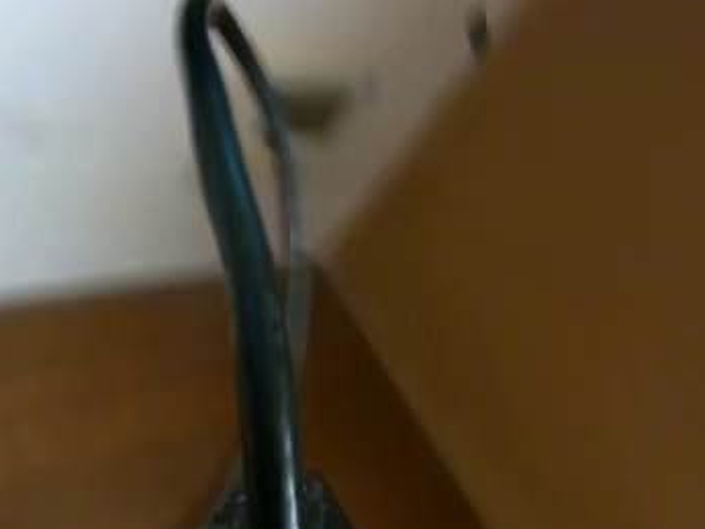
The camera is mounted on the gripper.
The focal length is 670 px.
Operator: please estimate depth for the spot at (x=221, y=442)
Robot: 544 mm
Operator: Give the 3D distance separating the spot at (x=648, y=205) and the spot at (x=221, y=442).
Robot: 387 mm
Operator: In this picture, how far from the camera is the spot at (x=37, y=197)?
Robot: 443 mm
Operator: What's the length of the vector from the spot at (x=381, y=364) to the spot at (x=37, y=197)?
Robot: 403 mm
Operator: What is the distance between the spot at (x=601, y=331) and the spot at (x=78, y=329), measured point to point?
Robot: 433 mm
